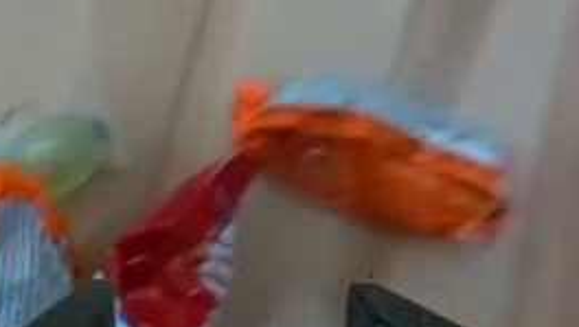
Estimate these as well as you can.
pixel column 156, row 148 depth (m): 0.203
distance from camera to pixel column 338, row 319 (m): 0.204
pixel column 384, row 64 depth (m): 0.206
